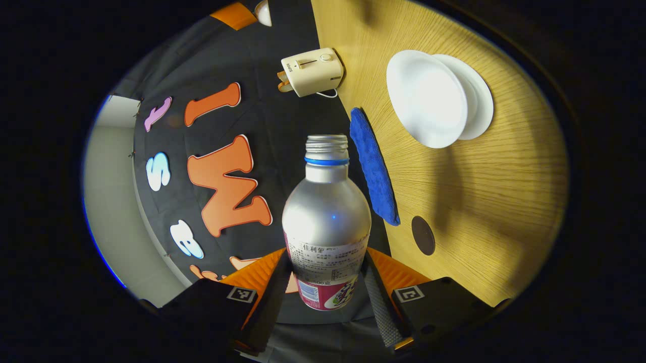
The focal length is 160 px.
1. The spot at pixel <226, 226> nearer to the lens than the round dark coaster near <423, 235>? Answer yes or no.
No.
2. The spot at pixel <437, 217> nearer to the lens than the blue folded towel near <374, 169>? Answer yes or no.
Yes.
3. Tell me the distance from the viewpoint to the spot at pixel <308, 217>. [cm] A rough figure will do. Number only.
9
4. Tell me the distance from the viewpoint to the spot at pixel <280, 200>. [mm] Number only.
544
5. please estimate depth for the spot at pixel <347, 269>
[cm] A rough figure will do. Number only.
10
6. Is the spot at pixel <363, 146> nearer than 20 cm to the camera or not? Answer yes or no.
No.
